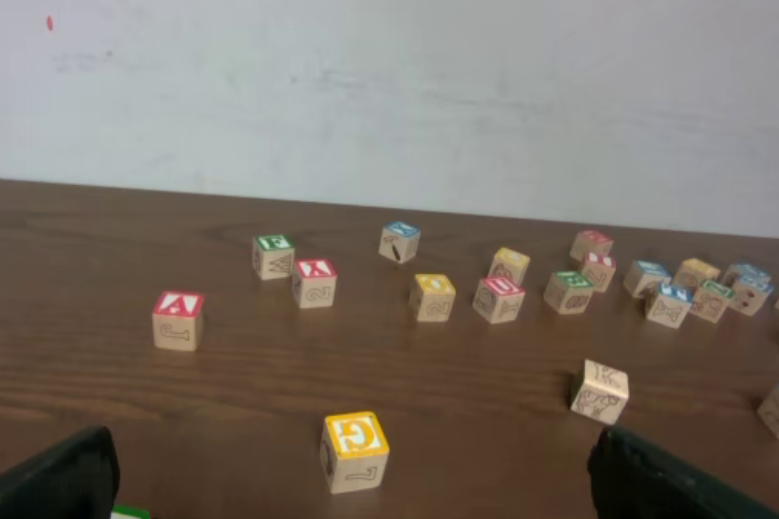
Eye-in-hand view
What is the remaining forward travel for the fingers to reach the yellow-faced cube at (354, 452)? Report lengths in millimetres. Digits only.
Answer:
129
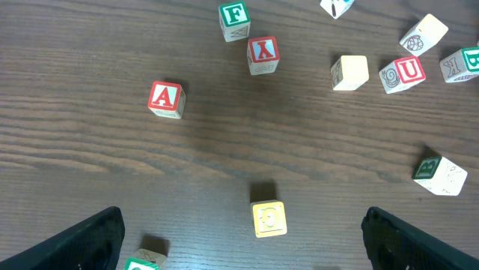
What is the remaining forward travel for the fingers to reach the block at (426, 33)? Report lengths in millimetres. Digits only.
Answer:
234
